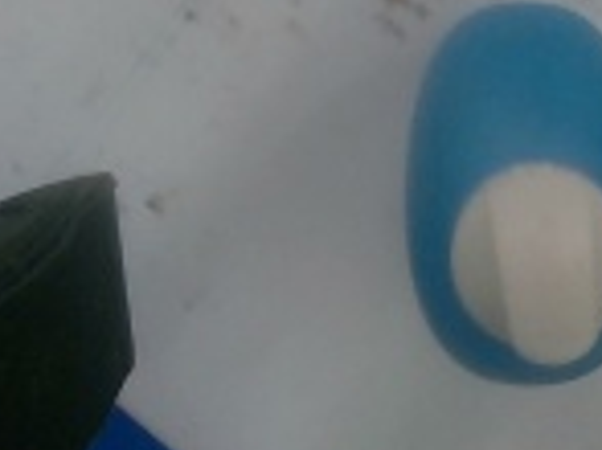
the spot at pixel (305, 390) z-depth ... 36.8 cm
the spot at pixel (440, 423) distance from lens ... 36.1 cm
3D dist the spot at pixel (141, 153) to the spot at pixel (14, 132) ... 5.3 cm
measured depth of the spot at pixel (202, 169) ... 36.0 cm
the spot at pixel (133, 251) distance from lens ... 37.0 cm
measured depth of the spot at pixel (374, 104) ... 34.4 cm
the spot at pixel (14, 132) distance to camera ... 37.1 cm
